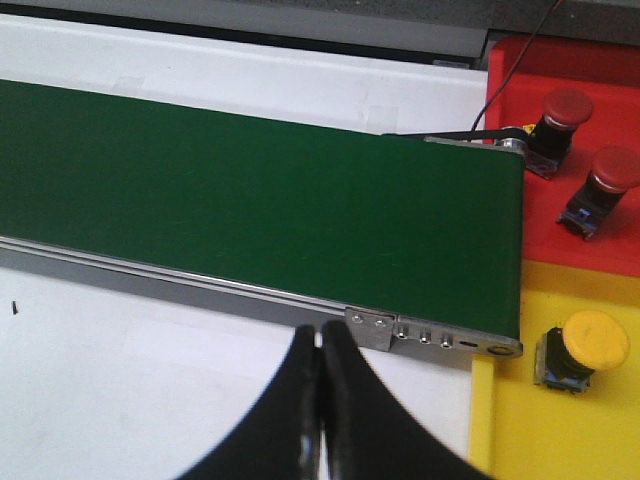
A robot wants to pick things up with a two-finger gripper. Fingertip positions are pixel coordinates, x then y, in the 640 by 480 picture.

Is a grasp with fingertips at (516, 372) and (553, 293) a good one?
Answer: No

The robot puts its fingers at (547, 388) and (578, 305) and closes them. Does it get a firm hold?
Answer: Yes

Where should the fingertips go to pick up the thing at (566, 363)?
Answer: [[544, 316], [615, 392]]

